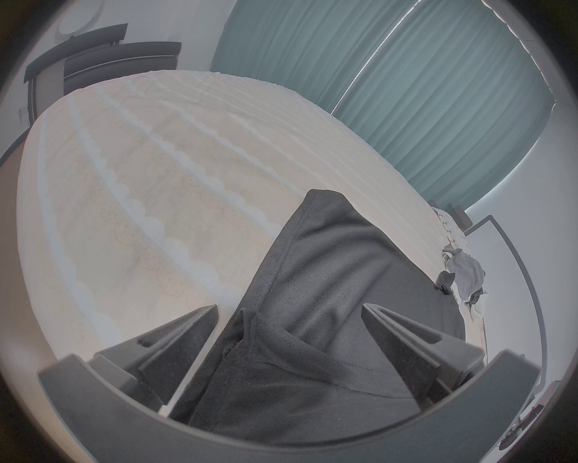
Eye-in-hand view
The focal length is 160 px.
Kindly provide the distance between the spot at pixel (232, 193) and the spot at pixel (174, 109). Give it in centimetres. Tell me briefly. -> Close to 22.7cm.
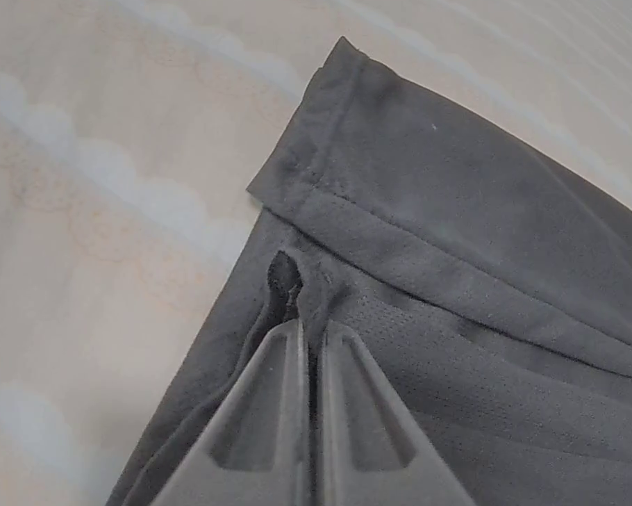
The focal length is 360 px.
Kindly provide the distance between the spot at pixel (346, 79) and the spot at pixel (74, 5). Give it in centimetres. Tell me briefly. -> Close to 13.4cm.
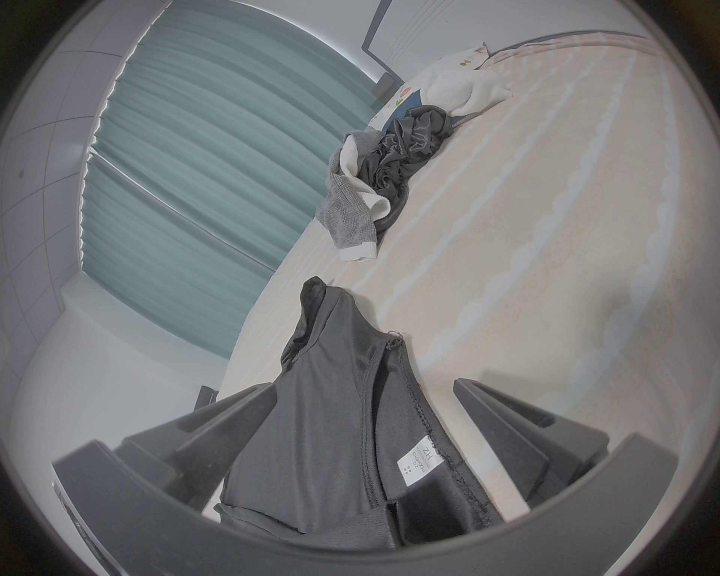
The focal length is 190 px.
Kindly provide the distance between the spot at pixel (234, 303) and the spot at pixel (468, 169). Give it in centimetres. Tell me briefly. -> Close to 217.1cm.
